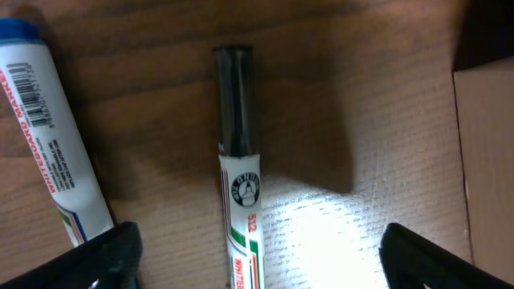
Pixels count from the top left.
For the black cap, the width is twelve millimetres.
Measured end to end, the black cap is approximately thirty-eight millimetres.
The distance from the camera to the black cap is eighty-seven millimetres.
